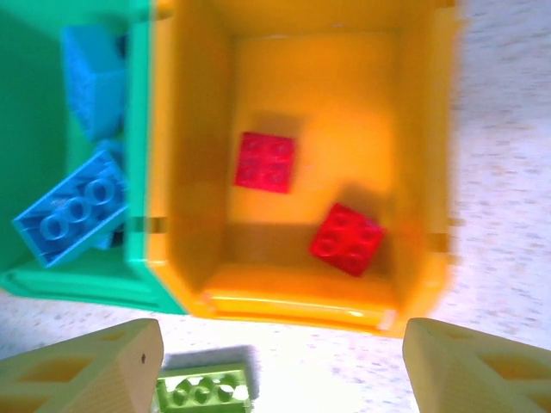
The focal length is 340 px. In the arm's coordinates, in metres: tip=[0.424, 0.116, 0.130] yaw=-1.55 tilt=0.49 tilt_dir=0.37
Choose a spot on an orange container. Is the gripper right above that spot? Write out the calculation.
Orange container: pixel (293, 301)
Going straight down, the gripper lands at: (313, 269)
Offset right in the image ≈ -0.008 m
Offset up in the image ≈ -0.011 m
Image right, in the arm's axes = (cos(yaw), sin(yaw)) = (cos(-1.55), sin(-1.55)) = (0.021, -1.000)
Image up, in the arm's axes = (-sin(yaw), cos(yaw)) = (1.000, 0.021)
Move = offset right × image right + offset up × image up = -0.008 × (0.021, -1.000) + (-0.011) × (1.000, 0.021) = (-0.011, 0.008) m
Target = tip + move = (0.424, 0.116) + (-0.011, 0.008) = (0.413, 0.124) m
Distance to move = √((-0.011)² + 0.008²) = 0.014 m
Lined up (within 0.02 m)? 0.014 < 0.02, so yes
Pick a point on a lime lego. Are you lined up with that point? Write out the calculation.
Lime lego: pixel (202, 392)
Going straight down, the gripper lands at: (313, 269)
Offset right in the image ≈ -0.075 m
Offset up in the image ≈ -0.084 m
Image right, in the arm's axes = (cos(yaw), sin(yaw)) = (cos(-1.55), sin(-1.55)) = (0.021, -1.000)
Image up, in the arm's axes = (-sin(yaw), cos(yaw)) = (1.000, 0.021)
Move = offset right × image right + offset up × image up = -0.075 × (0.021, -1.000) + (-0.084) × (1.000, 0.021) = (-0.086, 0.073) m
Target = tip + move = (0.424, 0.116) + (-0.086, 0.073) = (0.338, 0.189) m
Distance to move = √((-0.086)² + 0.073²) = 0.113 m
Lined up (within 0.02 m)? 0.113 ≥ 0.02, so no
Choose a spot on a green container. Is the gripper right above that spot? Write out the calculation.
Green container: pixel (34, 104)
Going straight down, the gripper lands at: (313, 269)
Offset right in the image ≈ -0.171 m
Offset up in the image ≈ 0.103 m
Image right, in the arm's axes = (cos(yaw), sin(yaw)) = (cos(-1.55), sin(-1.55)) = (0.021, -1.000)
Image up, in the arm's axes = (-sin(yaw), cos(yaw)) = (1.000, 0.021)
Move = offset right × image right + offset up × image up = -0.171 × (0.021, -1.000) + 0.103 × (1.000, 0.021) = (0.099, 0.173) m
Target = tip + move = (0.424, 0.116) + (0.099, 0.173) = (0.523, 0.289) m
Distance to move = √(0.099² + 0.173²) = 0.199 m
Lined up (within 0.02 m)? 0.199 ≥ 0.02, so no
